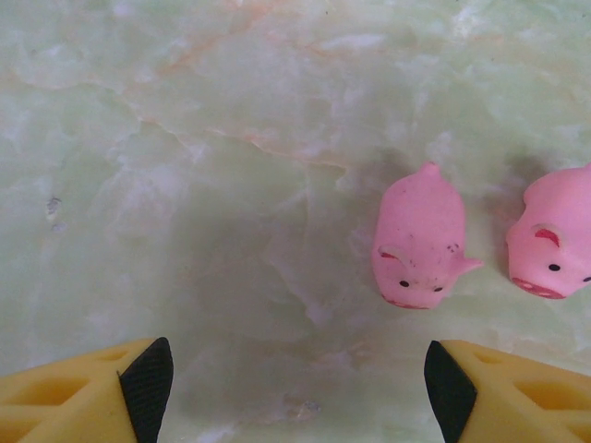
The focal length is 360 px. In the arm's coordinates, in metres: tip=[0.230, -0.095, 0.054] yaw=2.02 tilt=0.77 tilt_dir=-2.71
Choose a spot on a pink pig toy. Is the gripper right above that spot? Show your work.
Pink pig toy: at (419, 260)
Going straight down, the gripper lands at: (297, 329)
Gap right in the image ≈ 0.037 m
Gap up in the image ≈ 0.022 m
Image right, in the arm's axes = (cos(yaw), sin(yaw)) = (cos(2.02), sin(2.02)) = (-0.434, 0.901)
Image up, in the arm's axes = (-sin(yaw), cos(yaw)) = (-0.901, -0.434)
Move = gap right * image right + gap up * image up = 0.037 * (-0.434, 0.901) + 0.022 * (-0.901, -0.434) = (-0.036, 0.024) m
Target = tip + move = (0.230, -0.095) + (-0.036, 0.024) = (0.194, -0.071) m
Length of the move = sqrt((-0.036)^2 + 0.024^2) = 0.043 m
Lined up (within 0.02 m)? 0.043 >= 0.02, so no
